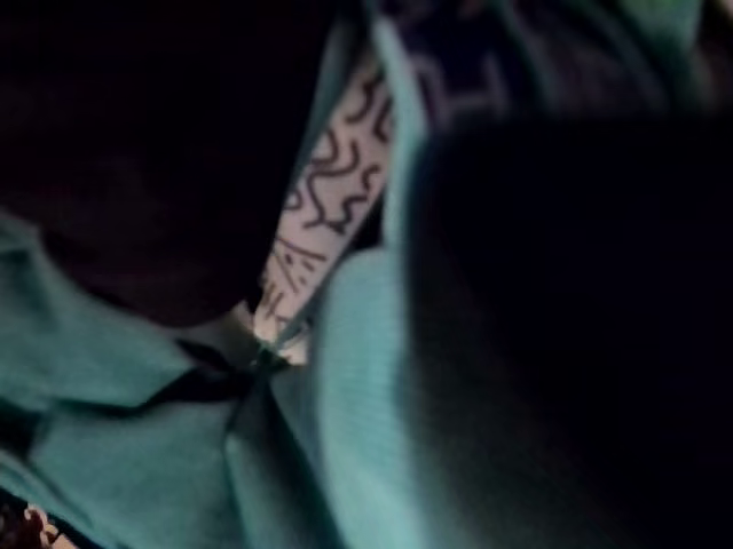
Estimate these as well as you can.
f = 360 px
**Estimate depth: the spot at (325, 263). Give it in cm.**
6.8cm

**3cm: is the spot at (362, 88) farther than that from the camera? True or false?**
true

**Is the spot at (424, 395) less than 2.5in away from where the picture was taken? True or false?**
true

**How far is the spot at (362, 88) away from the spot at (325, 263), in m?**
0.029m

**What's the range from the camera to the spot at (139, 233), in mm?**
67mm

